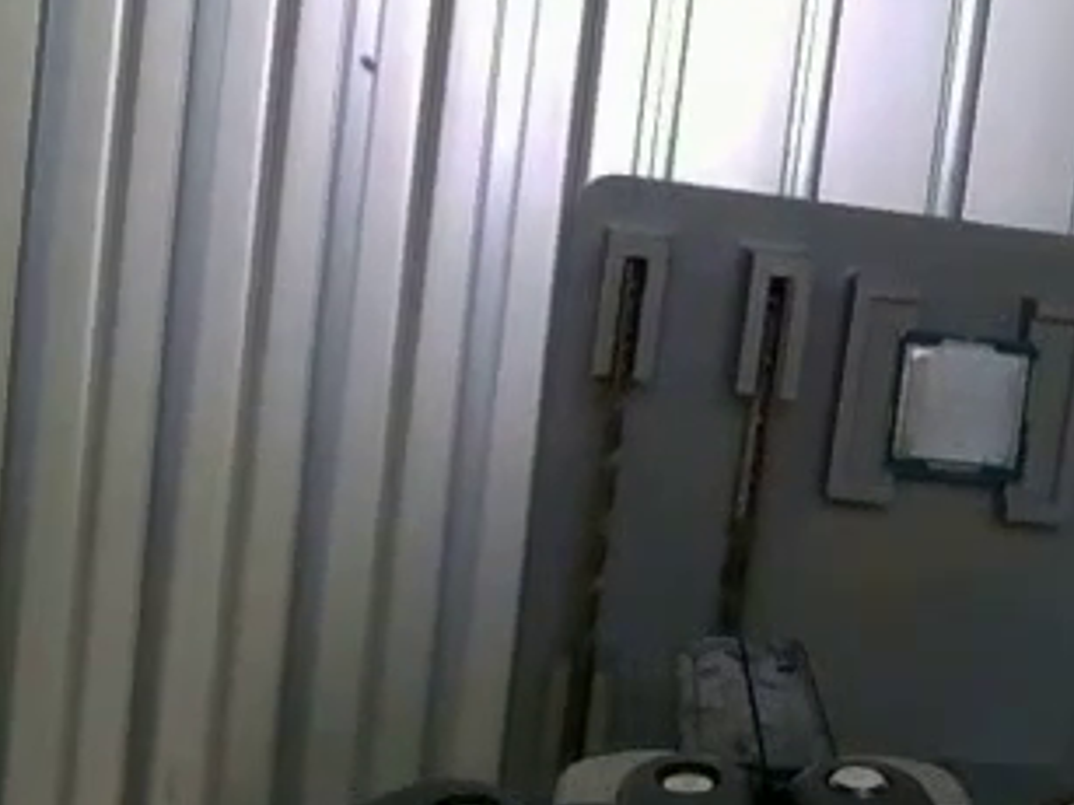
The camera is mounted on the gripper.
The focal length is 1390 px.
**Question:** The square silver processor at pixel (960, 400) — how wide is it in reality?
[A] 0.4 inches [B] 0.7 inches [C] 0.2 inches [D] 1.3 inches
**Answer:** D

